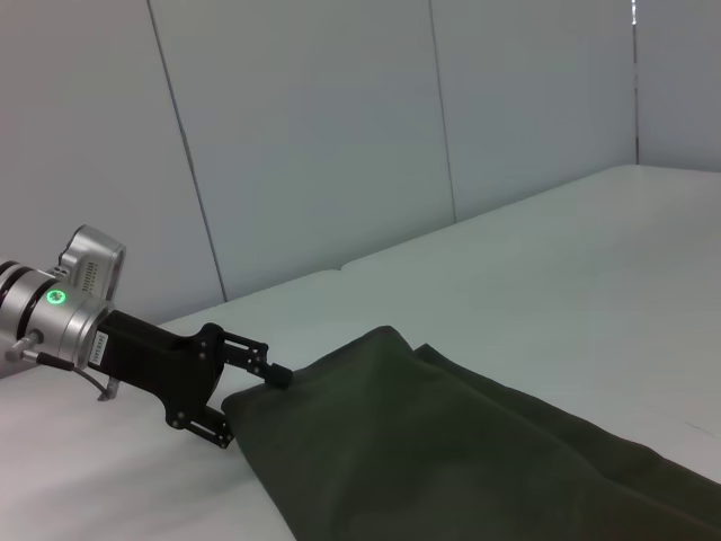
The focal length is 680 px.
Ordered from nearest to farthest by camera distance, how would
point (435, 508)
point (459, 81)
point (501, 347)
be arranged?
point (435, 508) < point (501, 347) < point (459, 81)

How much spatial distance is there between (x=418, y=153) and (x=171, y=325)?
0.429m

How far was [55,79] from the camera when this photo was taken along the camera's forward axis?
76.4cm

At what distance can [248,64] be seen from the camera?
85.8 cm

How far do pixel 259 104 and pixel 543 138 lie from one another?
1.578ft

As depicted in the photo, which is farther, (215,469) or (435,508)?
(215,469)

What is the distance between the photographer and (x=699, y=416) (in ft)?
1.600

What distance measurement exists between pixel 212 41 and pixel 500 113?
0.454 metres

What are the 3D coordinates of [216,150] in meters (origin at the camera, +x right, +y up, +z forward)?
(-0.191, 0.155, 0.870)

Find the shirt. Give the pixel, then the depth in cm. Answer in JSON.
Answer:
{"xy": [451, 451], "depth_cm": 49.8}

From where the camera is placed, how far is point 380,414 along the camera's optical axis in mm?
555

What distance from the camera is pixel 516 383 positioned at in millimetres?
578

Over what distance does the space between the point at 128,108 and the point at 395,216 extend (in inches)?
15.83

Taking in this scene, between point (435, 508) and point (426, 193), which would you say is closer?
point (435, 508)

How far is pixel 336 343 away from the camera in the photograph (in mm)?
719

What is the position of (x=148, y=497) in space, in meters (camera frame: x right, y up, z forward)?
(-0.165, -0.170, 0.518)

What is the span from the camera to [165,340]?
1.714ft

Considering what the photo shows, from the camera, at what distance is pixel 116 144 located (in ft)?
2.668
